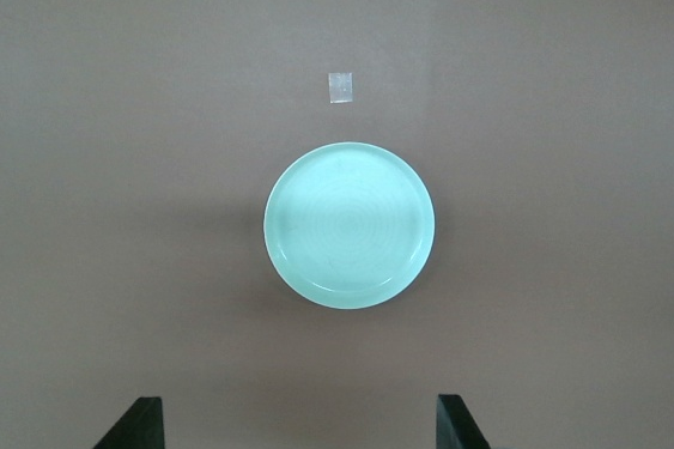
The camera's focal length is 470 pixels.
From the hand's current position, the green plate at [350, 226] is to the right.
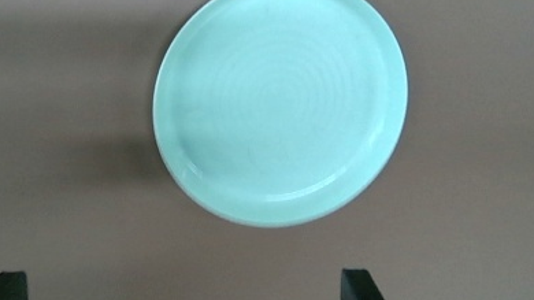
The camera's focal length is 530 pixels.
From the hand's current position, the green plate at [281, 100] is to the right.
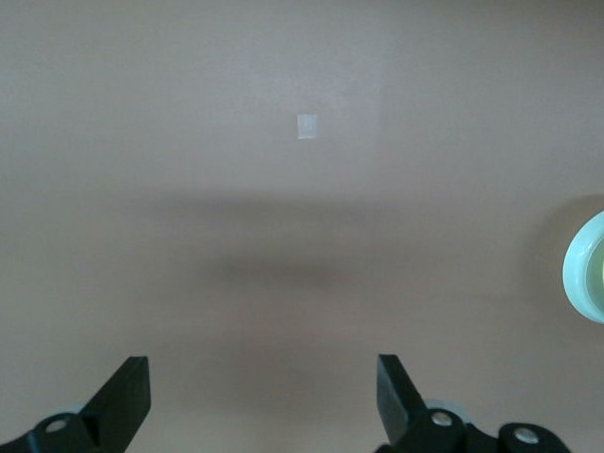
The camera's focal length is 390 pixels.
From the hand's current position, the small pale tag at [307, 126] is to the right.
